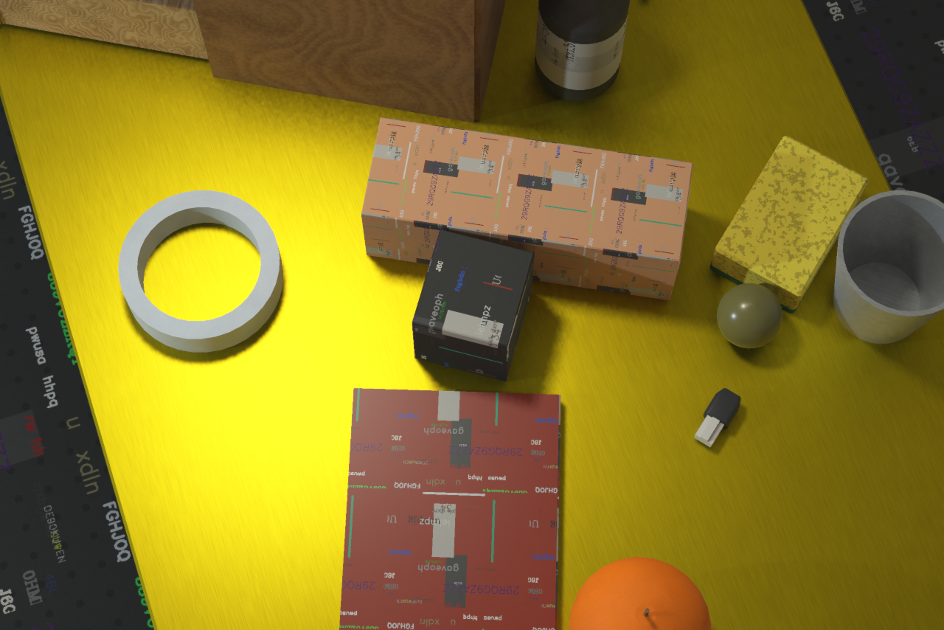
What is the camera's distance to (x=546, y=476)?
3.638 ft

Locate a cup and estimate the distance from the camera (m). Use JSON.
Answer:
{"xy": [890, 265], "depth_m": 1.166}

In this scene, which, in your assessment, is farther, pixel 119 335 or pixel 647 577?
pixel 119 335

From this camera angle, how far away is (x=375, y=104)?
1.21 metres

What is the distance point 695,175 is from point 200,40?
12.93 inches

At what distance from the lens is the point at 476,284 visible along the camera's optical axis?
1.10m

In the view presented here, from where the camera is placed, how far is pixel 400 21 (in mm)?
1102

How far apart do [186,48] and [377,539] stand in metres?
0.35

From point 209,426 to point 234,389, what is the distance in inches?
1.11

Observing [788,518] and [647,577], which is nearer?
[647,577]

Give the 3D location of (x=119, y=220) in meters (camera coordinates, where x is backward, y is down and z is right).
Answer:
(-1.181, -0.060, -0.224)

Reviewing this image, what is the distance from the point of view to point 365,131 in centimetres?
120.4

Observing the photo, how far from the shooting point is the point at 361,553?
109.2 cm

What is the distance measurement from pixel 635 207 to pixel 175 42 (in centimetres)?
32.3

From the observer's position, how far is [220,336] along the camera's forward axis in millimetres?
1129

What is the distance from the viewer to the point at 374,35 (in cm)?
112.3

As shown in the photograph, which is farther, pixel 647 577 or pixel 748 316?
pixel 748 316

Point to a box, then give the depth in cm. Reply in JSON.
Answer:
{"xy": [473, 305], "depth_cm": 109.2}

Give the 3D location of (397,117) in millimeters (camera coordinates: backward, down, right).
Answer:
(-1207, -128, -48)
